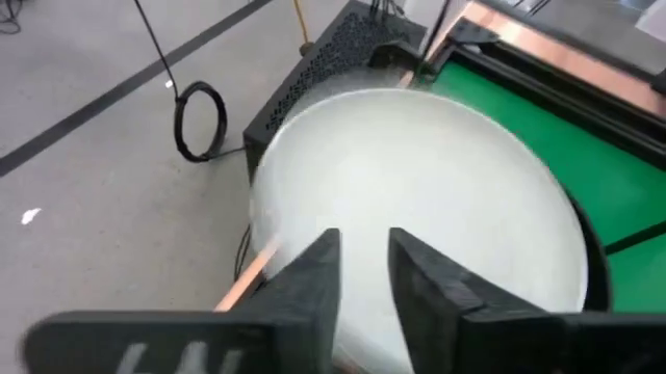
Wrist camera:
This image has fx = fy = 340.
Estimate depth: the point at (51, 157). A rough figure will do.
1134 mm

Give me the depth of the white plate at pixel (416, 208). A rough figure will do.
244 mm

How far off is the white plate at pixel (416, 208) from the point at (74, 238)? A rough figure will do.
1146 mm

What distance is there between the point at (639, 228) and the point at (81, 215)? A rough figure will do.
1306 mm

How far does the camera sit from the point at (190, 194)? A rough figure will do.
1134 mm

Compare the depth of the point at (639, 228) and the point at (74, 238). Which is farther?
the point at (74, 238)

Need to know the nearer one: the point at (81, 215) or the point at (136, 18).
the point at (81, 215)

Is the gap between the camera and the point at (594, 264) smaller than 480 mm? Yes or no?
yes

